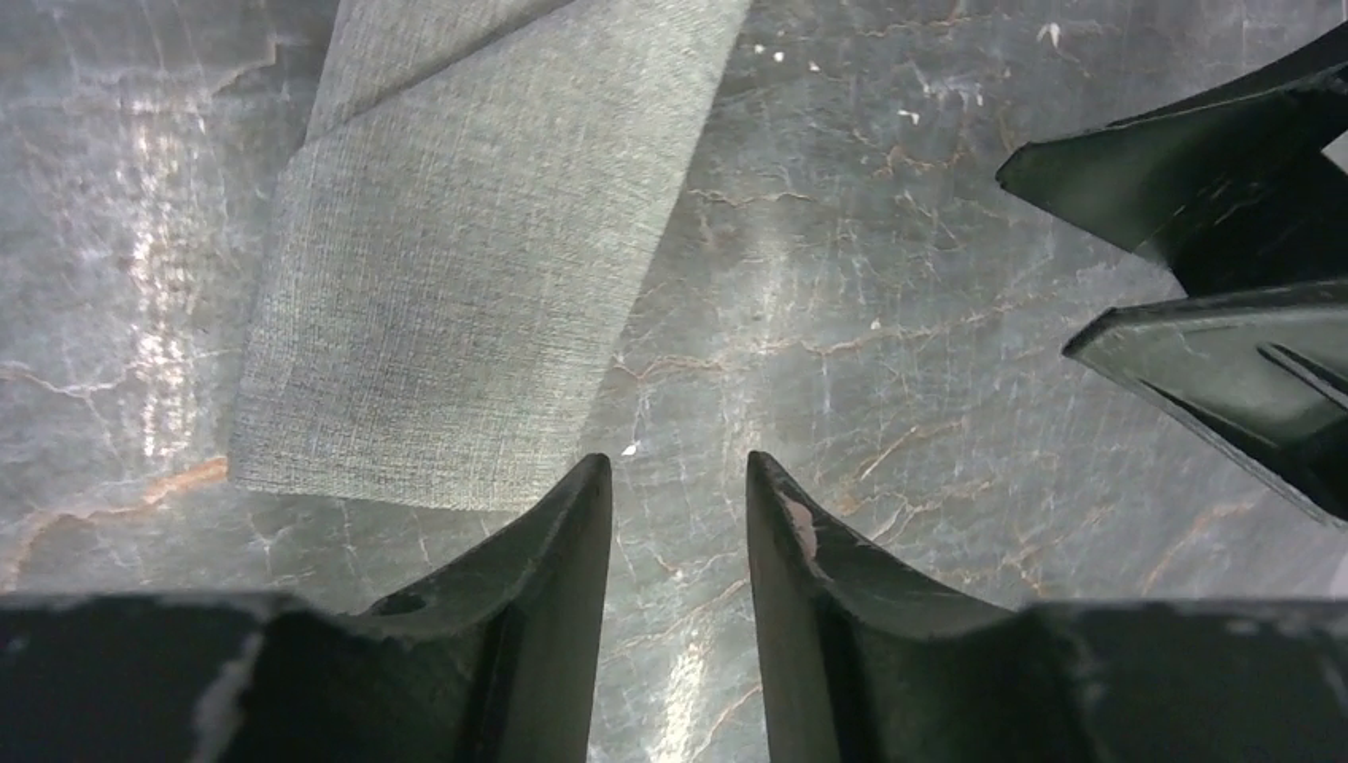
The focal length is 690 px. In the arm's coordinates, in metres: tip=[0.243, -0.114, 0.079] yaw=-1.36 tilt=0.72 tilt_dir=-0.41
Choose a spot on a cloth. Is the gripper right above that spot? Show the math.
Cloth: at (484, 174)
Going straight down, the gripper lands at: (597, 401)
Gap right in the picture ≈ -0.027 m
Gap up in the picture ≈ 0.061 m
Picture right, in the arm's axes = (cos(yaw), sin(yaw)) = (cos(-1.36), sin(-1.36)) = (0.209, -0.978)
Picture up, in the arm's axes = (-sin(yaw), cos(yaw)) = (0.978, 0.209)
Move = gap right × picture right + gap up × picture up = -0.027 × (0.209, -0.978) + 0.061 × (0.978, 0.209) = (0.054, 0.039) m
Goal = tip + move = (0.243, -0.114) + (0.054, 0.039) = (0.297, -0.075) m
Distance to move = √(0.054² + 0.039²) = 0.067 m
Lined up (within 0.02 m)? 0.067 ≥ 0.02, so no
